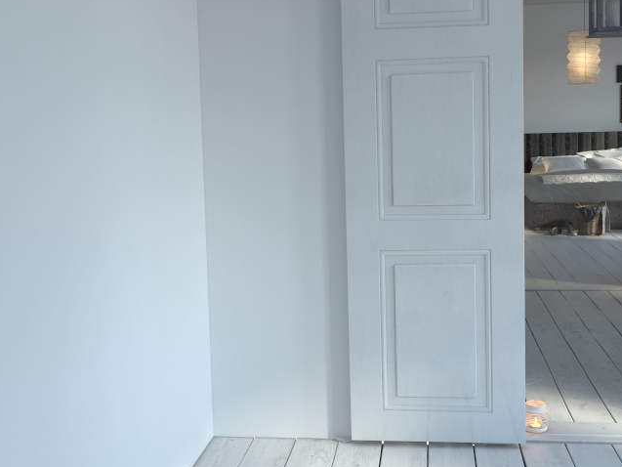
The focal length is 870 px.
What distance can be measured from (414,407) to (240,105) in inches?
53.4

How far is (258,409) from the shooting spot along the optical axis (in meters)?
3.53

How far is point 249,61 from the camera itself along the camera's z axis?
11.0 ft

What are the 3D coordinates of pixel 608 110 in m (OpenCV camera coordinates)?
(3.96, -1.63, 11.41)

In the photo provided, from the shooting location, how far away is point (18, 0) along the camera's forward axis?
190 cm

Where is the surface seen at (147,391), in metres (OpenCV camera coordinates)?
(-0.51, 0.50, 2.77)

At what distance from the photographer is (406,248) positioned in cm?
329

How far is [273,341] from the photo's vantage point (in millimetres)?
3484

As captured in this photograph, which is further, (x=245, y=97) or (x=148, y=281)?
(x=245, y=97)

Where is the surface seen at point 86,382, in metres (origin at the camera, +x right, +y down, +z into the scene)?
(-0.58, 0.39, 2.28)

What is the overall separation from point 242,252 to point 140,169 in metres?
0.85

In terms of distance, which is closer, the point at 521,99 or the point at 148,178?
the point at 148,178

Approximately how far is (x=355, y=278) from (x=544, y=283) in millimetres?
3615

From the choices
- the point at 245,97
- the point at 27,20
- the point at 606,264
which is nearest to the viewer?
the point at 27,20

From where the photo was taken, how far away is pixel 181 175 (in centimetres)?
313

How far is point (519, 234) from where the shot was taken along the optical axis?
10.6 ft

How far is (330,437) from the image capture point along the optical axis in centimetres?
350

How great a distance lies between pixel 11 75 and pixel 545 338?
3782 millimetres

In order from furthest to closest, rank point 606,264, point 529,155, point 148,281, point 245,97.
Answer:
point 529,155, point 606,264, point 245,97, point 148,281

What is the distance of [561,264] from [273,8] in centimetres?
483

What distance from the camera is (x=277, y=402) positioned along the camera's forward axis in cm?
352

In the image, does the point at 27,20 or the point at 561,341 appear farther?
the point at 561,341

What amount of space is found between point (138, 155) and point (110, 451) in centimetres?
88
